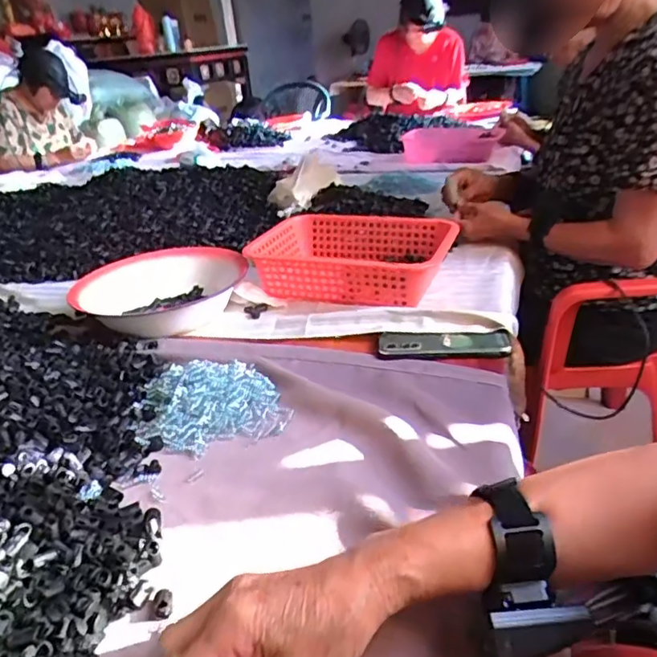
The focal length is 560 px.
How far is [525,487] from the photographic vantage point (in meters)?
0.354

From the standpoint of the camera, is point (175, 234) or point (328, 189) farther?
point (328, 189)

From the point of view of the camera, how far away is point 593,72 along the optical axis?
1.081 m

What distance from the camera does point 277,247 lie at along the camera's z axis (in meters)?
1.028

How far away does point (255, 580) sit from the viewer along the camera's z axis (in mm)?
323

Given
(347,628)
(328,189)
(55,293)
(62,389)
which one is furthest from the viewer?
(328,189)

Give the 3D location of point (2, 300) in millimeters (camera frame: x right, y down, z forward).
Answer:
(-587, -50, 1015)

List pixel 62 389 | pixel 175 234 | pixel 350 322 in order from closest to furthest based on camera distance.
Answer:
pixel 62 389 → pixel 350 322 → pixel 175 234

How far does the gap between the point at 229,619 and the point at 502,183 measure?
1163 millimetres

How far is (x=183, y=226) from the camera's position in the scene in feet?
3.887

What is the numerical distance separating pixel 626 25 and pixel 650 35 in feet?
0.236

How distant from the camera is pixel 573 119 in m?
1.104

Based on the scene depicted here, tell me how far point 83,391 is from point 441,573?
0.477 meters

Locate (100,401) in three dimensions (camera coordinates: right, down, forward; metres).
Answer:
(-0.259, 0.084, 0.640)

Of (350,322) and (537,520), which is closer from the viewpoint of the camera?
(537,520)

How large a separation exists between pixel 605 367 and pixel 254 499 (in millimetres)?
869

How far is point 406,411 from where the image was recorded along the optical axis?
0.591 meters

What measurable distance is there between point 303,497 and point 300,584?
0.609 ft

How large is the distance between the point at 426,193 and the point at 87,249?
3.093 feet

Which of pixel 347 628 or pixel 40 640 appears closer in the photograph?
pixel 347 628

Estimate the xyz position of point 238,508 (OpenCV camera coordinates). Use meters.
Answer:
(-0.078, 0.157, 0.491)

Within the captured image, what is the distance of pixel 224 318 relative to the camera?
855mm

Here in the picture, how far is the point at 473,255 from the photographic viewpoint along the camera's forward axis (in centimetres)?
109.5
